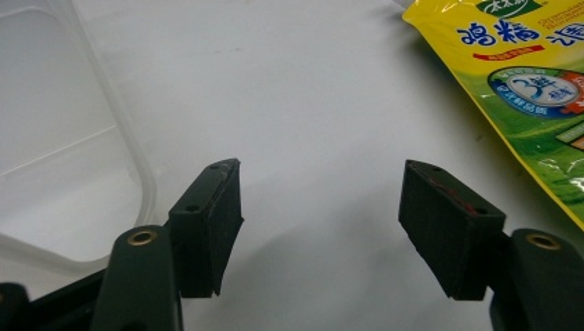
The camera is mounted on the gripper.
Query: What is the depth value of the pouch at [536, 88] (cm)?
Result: 13.4 cm
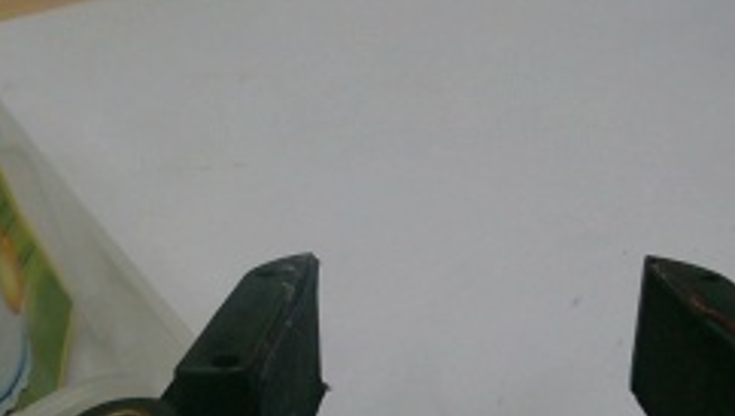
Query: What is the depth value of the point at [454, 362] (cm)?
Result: 21.6 cm
